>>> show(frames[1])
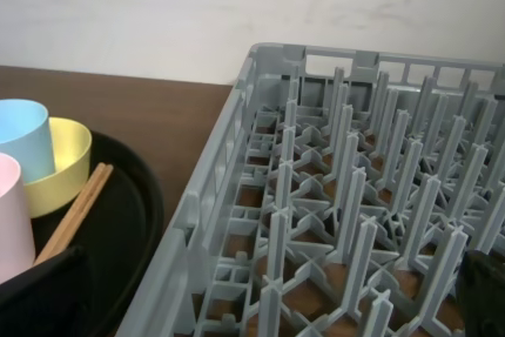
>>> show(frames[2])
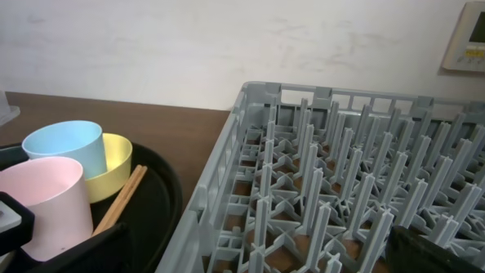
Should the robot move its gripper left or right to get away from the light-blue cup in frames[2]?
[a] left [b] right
b
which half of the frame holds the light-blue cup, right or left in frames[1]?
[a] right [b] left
b
